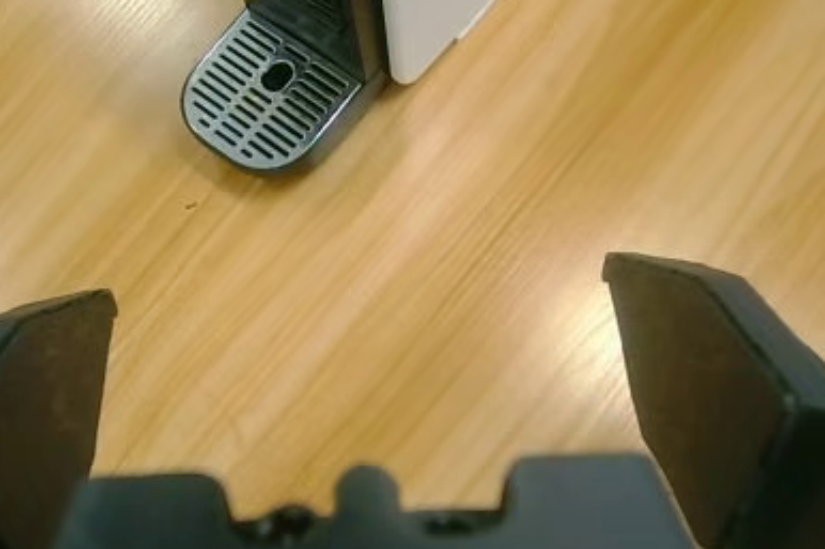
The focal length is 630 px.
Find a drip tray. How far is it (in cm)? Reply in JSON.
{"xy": [266, 101], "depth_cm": 33.7}
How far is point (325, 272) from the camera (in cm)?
34.0
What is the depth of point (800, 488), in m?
0.077
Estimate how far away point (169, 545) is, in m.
0.052
